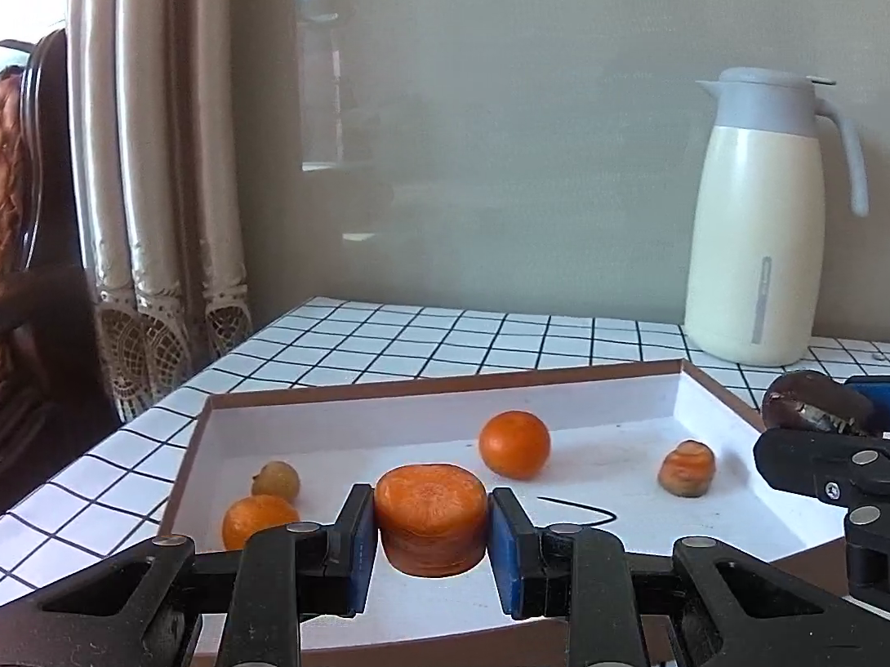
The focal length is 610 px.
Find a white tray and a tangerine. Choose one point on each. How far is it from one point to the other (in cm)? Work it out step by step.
White tray: pixel (595, 396), depth ≈ 41.7 cm
Tangerine: pixel (515, 442), depth ≈ 34.8 cm
Offset across the image ≈ 7.0 cm
Depth offset = 41.7 - 34.8 = 6.9 cm
Straight-line distance = √(offset across the image² + depth offset²) = √(7.0² + 6.9²) = 9.8 cm
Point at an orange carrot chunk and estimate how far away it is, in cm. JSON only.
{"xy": [432, 517], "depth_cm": 13.6}
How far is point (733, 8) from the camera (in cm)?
52.2
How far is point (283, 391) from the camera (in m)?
0.381
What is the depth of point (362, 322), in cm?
65.3
